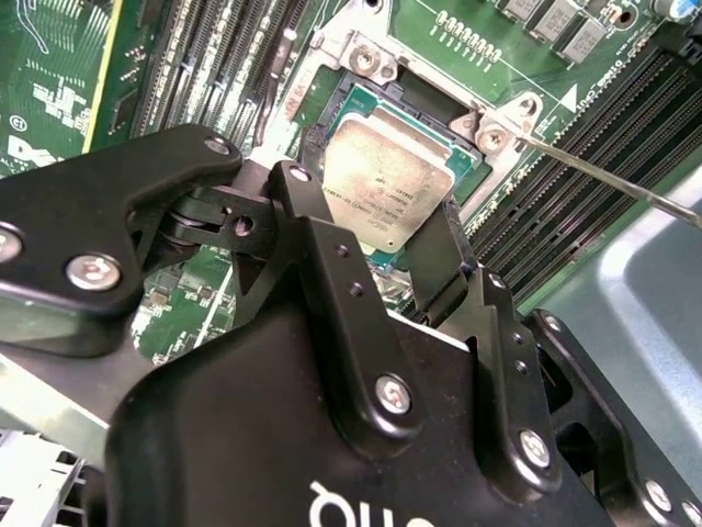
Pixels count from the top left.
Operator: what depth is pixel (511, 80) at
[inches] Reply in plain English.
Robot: The estimated depth of pixel (511, 80) from the camera is 5.1 in.
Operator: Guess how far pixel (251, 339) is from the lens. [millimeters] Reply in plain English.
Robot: The camera sees pixel (251, 339) at a depth of 71 mm.
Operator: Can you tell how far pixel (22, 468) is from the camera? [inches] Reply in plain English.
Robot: The depth of pixel (22, 468) is 8.4 in.
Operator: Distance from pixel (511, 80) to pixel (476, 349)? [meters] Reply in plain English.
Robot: Measured point to point, pixel (476, 349) and pixel (511, 80) are 0.082 m apart.
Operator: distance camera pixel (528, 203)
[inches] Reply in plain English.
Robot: Seen from the camera, pixel (528, 203) lies at a depth of 6.0 in.
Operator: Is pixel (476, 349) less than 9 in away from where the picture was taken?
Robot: yes
